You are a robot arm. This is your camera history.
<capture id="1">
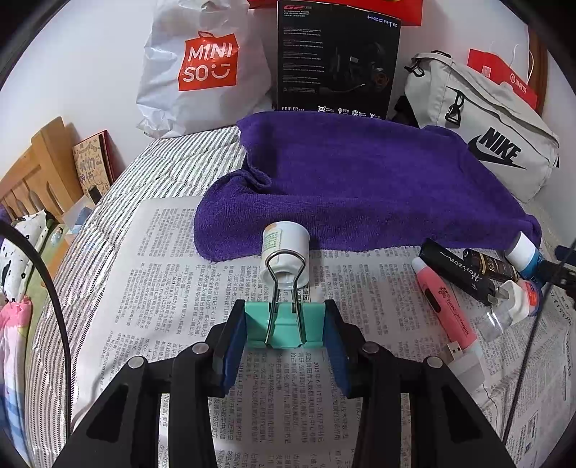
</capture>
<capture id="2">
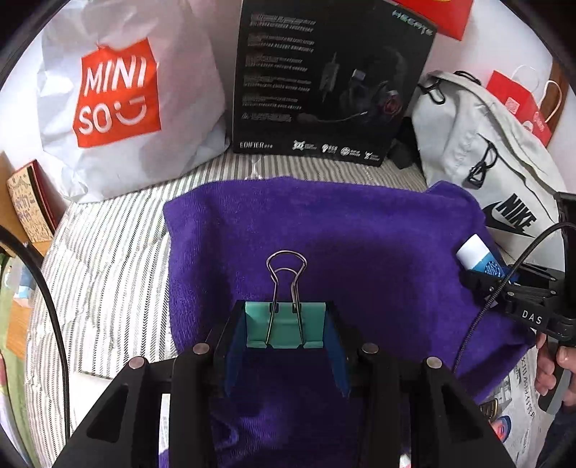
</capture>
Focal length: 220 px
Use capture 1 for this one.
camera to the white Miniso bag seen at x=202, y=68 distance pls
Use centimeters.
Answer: 21.1
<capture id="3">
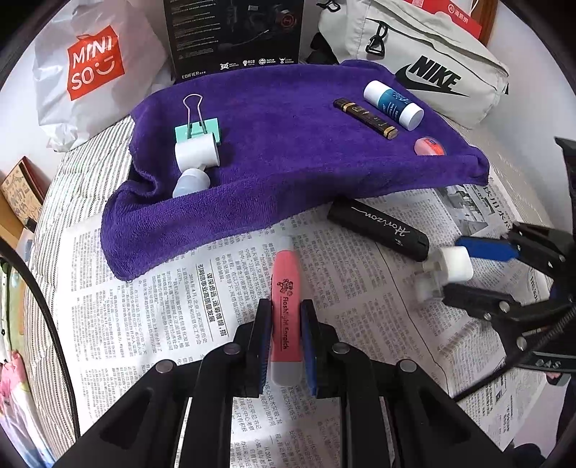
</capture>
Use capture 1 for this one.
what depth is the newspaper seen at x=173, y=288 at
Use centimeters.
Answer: 13.3
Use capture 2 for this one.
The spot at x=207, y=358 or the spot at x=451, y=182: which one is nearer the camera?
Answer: spot at x=207, y=358
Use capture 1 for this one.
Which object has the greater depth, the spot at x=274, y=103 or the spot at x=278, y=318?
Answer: spot at x=274, y=103
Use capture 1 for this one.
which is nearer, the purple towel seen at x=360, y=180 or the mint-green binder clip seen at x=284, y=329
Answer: mint-green binder clip
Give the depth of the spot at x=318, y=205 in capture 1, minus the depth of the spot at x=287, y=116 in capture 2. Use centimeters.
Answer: -8.4
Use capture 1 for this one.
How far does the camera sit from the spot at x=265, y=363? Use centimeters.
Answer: 10.6
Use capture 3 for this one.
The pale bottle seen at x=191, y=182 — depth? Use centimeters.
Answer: 13.3
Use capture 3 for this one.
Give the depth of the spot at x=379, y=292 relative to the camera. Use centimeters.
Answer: 13.3
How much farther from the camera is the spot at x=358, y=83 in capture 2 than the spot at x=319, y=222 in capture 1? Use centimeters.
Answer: 4.2
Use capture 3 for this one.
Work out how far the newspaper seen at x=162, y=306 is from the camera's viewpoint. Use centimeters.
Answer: 12.4
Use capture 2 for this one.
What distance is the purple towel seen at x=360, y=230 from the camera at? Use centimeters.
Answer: 19.8
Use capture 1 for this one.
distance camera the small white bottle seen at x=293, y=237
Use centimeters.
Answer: 12.6
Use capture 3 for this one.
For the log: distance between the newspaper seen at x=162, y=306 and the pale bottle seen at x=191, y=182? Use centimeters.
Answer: 8.3
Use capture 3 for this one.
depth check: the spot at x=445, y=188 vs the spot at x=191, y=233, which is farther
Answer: spot at x=445, y=188
